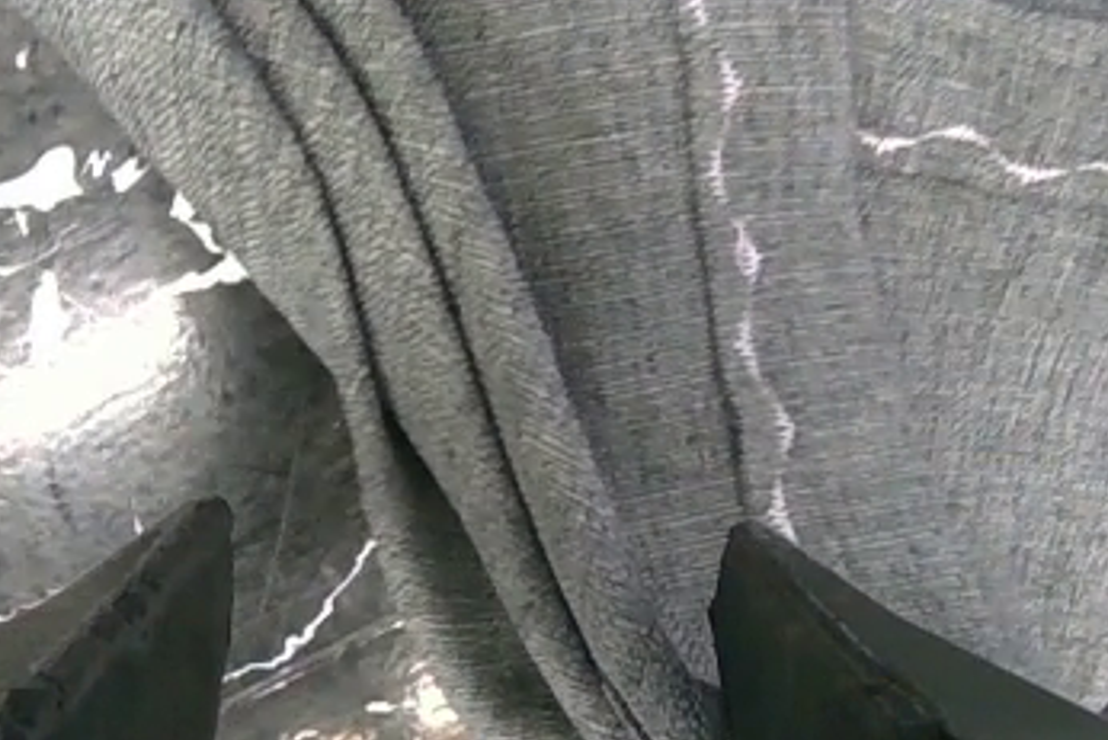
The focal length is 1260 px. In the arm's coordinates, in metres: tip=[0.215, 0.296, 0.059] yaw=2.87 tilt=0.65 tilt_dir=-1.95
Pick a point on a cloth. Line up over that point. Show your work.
Cloth: at (856, 78)
Where the gripper would land: (452, 512)
Offset right in the picture ≈ 0.062 m
Offset up in the picture ≈ 0.054 m
Picture right, in the arm's axes = (cos(yaw), sin(yaw)) = (cos(2.87), sin(2.87)) = (-0.963, 0.268)
Picture up, in the arm's axes = (-sin(yaw), cos(yaw)) = (-0.268, -0.963)
Move = offset right · picture right + offset up · picture up = 0.062 · (-0.963, 0.268) + 0.054 · (-0.268, -0.963) = (-0.074, -0.035) m
Goal = tip + move = (0.215, 0.296) + (-0.074, -0.035) = (0.141, 0.261) m
Length of the move = √((-0.074)² + (-0.035)²) = 0.082 m
Already lined up (within 0.02 m)? 0.082 ≥ 0.02, so no
